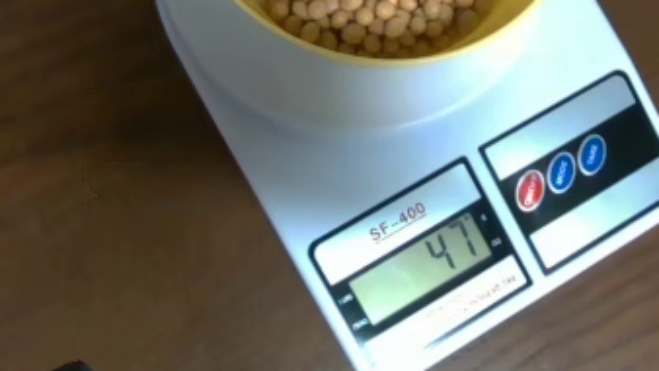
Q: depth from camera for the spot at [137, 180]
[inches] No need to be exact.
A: Around 10in.
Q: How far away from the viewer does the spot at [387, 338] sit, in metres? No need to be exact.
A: The depth is 0.23m.
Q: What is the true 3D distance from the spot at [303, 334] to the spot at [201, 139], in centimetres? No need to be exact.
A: Looks like 9cm.
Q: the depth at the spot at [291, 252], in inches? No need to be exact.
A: The camera is 9in from the spot at [291, 252].
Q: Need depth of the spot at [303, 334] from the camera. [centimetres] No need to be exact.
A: It's 25cm away.
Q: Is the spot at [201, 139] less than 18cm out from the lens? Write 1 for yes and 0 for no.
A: 0
